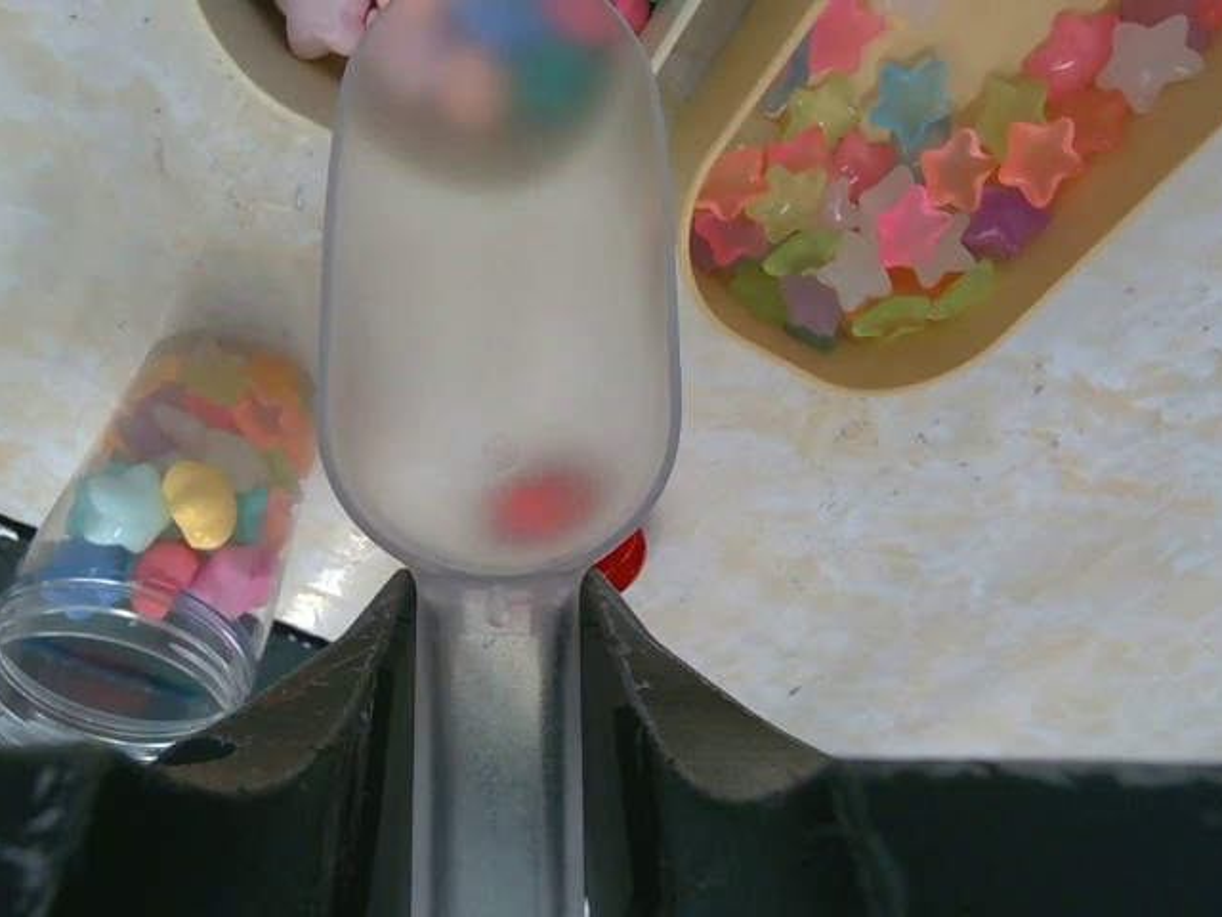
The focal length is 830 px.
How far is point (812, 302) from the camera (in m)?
0.234
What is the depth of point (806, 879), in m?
0.038
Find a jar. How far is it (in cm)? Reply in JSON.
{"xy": [180, 568], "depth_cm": 21.4}
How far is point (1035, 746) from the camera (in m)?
0.438
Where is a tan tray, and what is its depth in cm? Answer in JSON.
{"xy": [1165, 134], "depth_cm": 19.8}
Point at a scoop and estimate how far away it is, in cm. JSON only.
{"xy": [501, 297], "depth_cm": 11.8}
